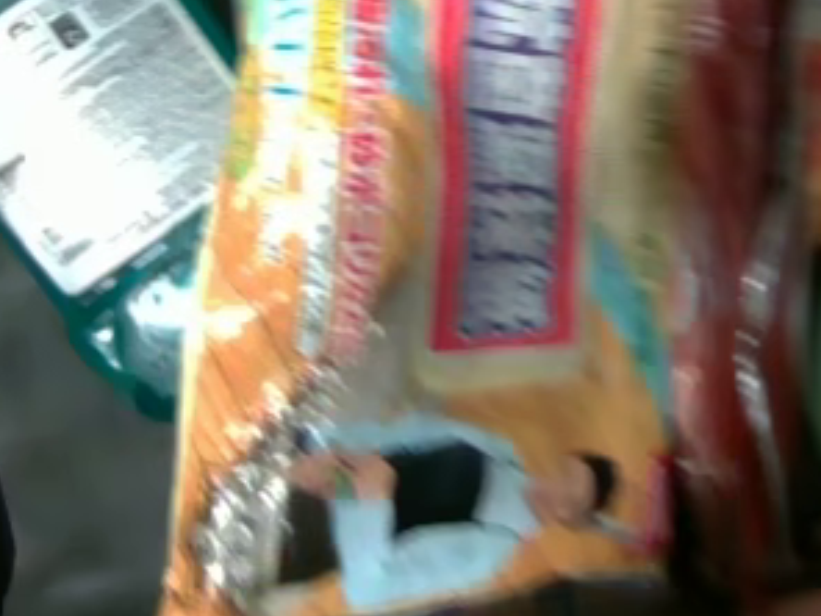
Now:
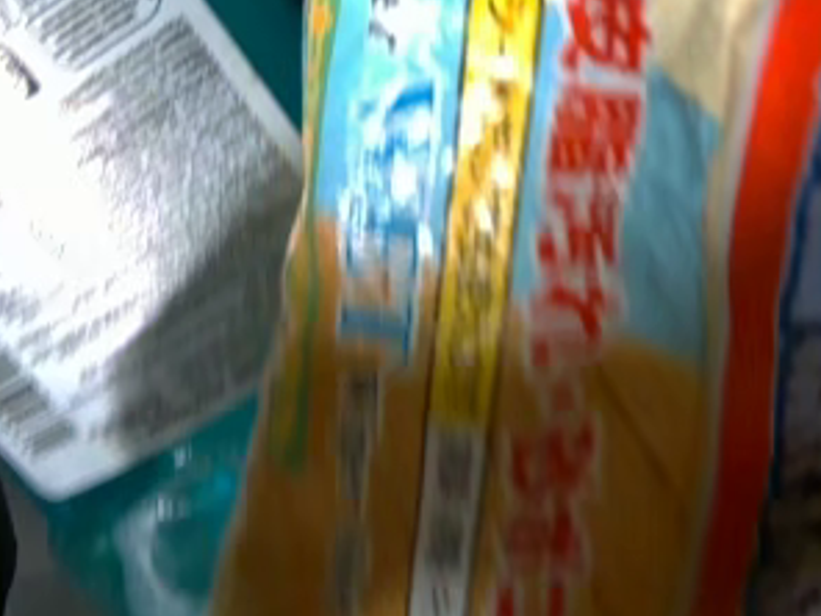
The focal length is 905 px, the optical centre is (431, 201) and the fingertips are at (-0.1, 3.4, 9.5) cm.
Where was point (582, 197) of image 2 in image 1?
[371, 35]
